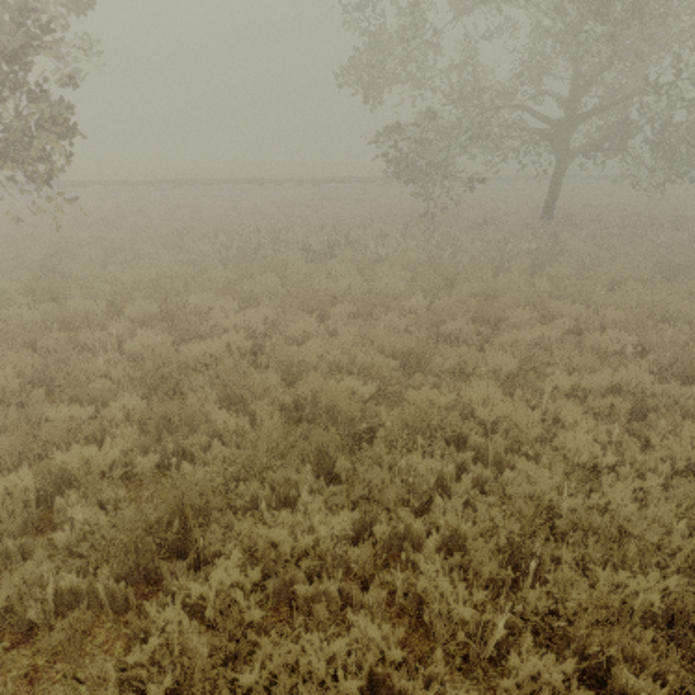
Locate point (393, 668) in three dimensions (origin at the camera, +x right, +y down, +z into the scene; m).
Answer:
(0.28, 2.04, 3.63)

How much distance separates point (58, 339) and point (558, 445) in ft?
23.5

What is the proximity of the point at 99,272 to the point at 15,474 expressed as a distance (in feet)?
27.7

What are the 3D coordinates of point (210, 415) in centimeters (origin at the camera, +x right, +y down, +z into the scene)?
(-156, 78, 654)

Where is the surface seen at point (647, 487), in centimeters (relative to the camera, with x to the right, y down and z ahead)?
(301, 146, 624)

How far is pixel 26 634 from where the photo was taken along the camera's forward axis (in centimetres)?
397

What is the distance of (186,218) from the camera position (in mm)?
21279

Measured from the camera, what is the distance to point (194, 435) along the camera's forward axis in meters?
6.28

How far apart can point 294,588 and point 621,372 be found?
5459 mm

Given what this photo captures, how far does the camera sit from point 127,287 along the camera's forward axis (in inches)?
498

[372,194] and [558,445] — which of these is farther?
[372,194]

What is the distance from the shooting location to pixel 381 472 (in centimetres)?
525

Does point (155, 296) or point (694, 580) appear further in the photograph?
point (155, 296)

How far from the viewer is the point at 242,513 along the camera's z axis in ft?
17.8

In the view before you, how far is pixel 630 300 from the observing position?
514 inches

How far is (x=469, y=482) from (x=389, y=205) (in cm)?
2237

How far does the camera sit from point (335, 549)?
15.5ft

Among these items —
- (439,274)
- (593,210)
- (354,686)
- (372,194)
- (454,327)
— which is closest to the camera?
(354,686)

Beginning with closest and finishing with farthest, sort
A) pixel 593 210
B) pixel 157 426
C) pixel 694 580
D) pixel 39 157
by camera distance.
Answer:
1. pixel 694 580
2. pixel 157 426
3. pixel 39 157
4. pixel 593 210

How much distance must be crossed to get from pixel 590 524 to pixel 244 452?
3225 mm

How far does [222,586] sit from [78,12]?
47.2ft

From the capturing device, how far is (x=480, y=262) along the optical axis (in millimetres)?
15791
